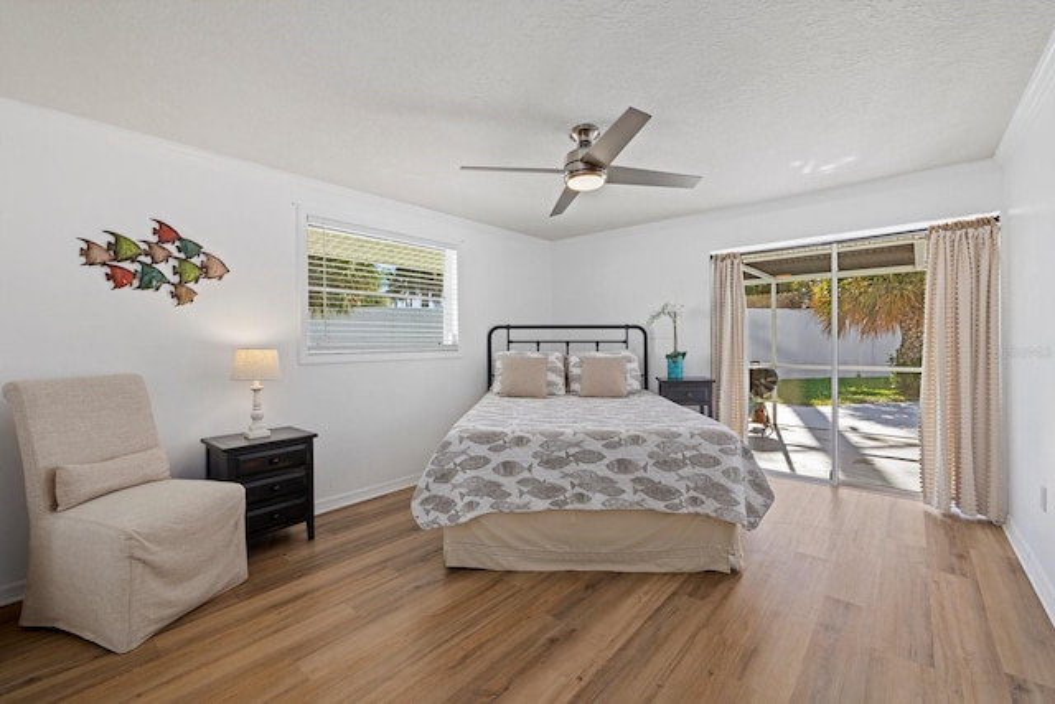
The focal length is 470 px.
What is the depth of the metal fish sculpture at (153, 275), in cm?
272.3
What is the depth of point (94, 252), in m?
2.541
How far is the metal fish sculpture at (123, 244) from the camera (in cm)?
263.1
